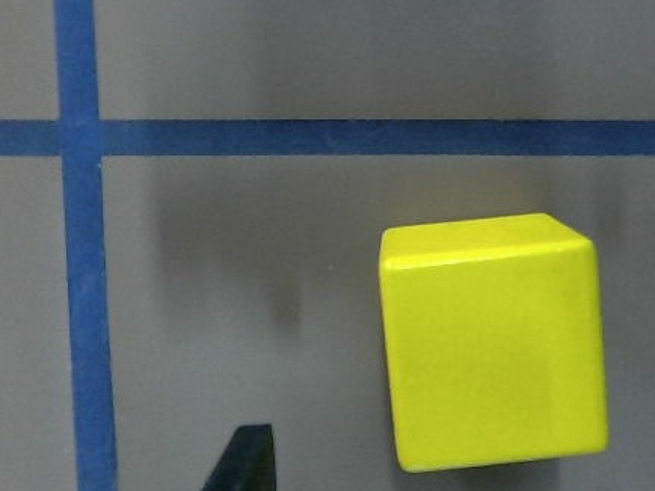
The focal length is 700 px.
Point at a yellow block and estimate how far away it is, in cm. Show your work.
Pixel: (491, 299)
Edges: (386, 351), (599, 330)
Span in the image = sqrt((599 - 386)**2 + (351 - 330)**2) = 214 px
Real span ~ 4.7 cm
Distance from the camera = focal length * real span / span in the image = 700 * 4.7 / 214 = 15.4 cm
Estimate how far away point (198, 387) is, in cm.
20.3
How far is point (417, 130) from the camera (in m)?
0.198
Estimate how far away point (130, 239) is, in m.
0.197
